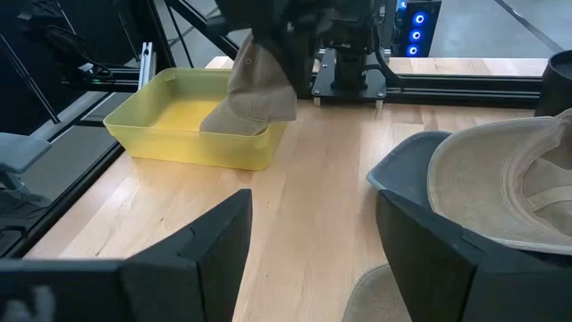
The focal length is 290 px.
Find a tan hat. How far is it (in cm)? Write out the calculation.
Pixel: (259, 103)
Edge pixels: (228, 83), (295, 118)
Apparent size = √((295 - 228)² + (118 - 83)²) = 76 px
Actual size ≈ 9.4 cm
Distance = focal length × actual size / apparent size = 290 × 9.4 / 76 = 35.9 cm
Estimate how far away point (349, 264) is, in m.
0.294
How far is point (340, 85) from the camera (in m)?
0.507
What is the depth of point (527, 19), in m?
2.818
